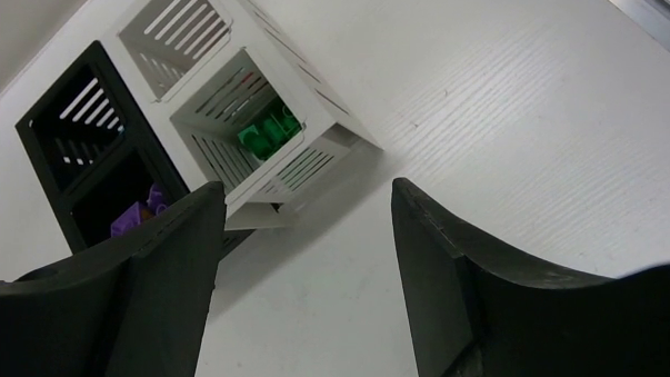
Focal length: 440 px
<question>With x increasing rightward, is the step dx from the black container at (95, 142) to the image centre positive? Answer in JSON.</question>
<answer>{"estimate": "yes"}</answer>
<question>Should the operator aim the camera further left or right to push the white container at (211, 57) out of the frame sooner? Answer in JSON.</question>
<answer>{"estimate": "right"}</answer>
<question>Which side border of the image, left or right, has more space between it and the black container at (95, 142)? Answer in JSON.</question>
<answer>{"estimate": "right"}</answer>
